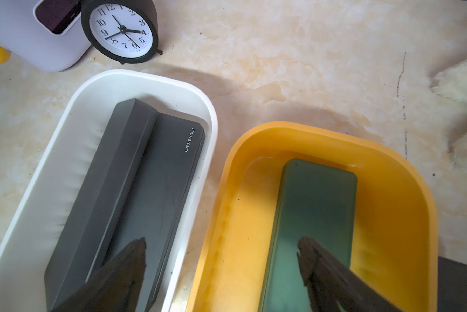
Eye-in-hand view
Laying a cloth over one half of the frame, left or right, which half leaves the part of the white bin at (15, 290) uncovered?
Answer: right
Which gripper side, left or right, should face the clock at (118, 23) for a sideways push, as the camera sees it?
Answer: left
